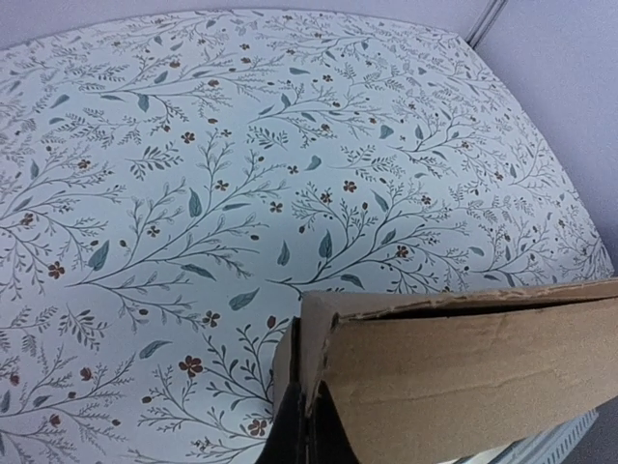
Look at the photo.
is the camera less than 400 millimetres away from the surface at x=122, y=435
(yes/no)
Yes
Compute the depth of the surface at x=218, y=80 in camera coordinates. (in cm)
41.3 centimetres
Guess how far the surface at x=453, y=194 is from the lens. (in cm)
41.7 centimetres
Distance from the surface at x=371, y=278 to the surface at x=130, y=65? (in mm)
439 millimetres
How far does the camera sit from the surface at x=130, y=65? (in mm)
396 millimetres
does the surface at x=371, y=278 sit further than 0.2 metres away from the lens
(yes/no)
Yes
